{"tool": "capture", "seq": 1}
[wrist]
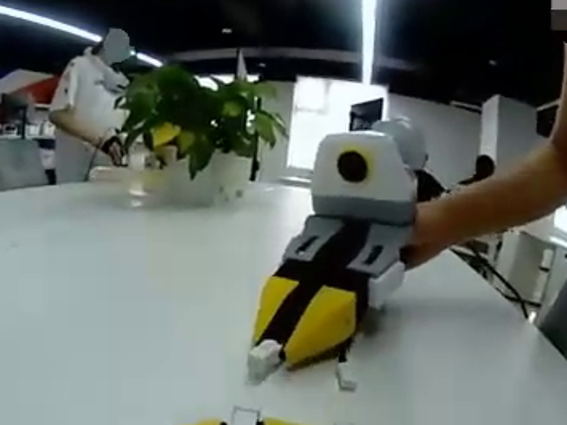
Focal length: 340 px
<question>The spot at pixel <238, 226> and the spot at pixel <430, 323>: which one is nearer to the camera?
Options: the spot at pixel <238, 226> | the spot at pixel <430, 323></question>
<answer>the spot at pixel <430, 323></answer>
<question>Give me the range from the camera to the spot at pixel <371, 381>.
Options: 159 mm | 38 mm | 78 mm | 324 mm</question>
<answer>159 mm</answer>
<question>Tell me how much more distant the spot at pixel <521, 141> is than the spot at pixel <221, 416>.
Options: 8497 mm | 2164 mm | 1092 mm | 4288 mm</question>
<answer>4288 mm</answer>
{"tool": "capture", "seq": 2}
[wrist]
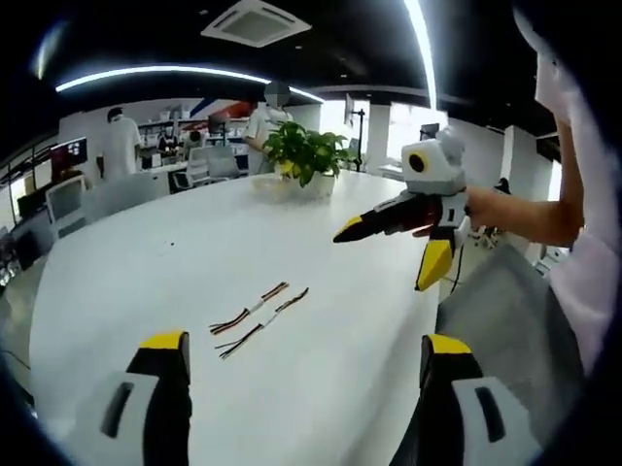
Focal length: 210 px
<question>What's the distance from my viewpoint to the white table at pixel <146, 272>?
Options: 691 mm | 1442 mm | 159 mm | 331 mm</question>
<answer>331 mm</answer>
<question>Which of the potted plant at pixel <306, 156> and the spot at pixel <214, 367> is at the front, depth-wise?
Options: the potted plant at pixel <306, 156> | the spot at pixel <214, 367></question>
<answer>the spot at pixel <214, 367></answer>
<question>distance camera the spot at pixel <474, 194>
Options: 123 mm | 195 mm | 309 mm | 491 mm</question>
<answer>195 mm</answer>
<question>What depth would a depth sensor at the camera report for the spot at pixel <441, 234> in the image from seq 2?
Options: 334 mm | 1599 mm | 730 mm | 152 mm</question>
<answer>152 mm</answer>
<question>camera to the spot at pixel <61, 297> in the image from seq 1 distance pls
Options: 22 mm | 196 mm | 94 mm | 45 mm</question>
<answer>196 mm</answer>
